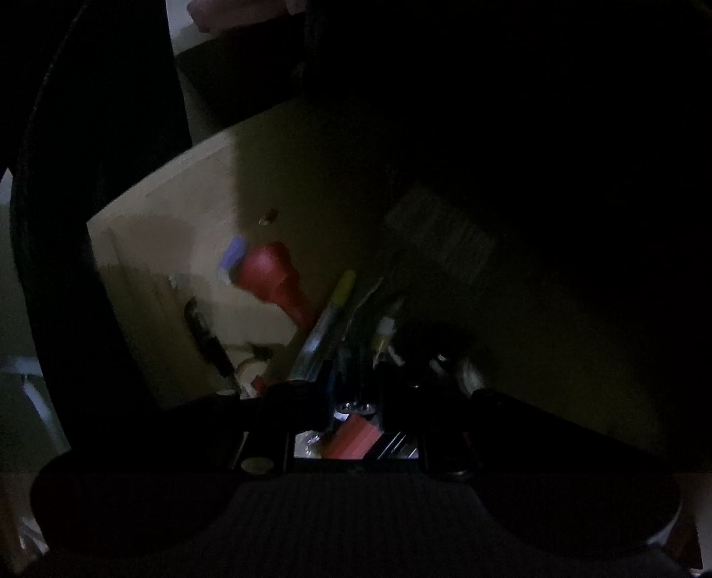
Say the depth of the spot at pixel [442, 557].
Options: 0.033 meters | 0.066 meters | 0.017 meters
0.033 meters

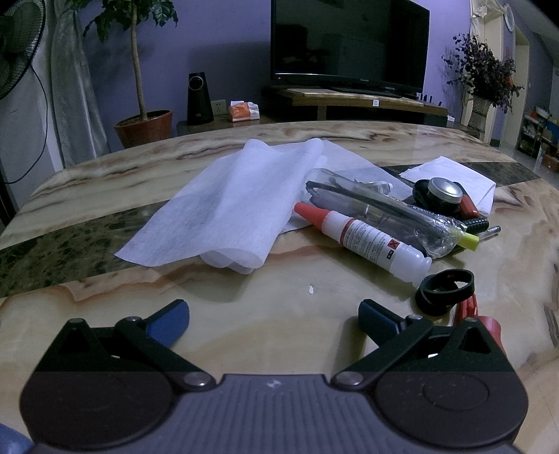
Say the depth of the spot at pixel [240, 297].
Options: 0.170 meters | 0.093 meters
0.170 meters

